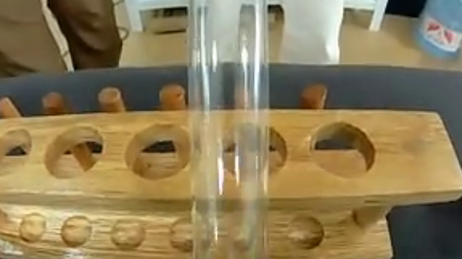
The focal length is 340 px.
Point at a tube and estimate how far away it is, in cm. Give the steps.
Position in the image: (227, 71)
Edge pixels: (193, 195), (266, 195)
Size in pixels = 266 - 193 = 73 px
Actual size ≈ 1.9 cm
Distance from the camera = focal length * actual size / size in pixels = 340 * 1.9 / 73 = 8.8 cm
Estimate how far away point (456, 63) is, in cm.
137.6
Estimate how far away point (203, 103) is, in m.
0.09
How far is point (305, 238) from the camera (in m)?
0.16
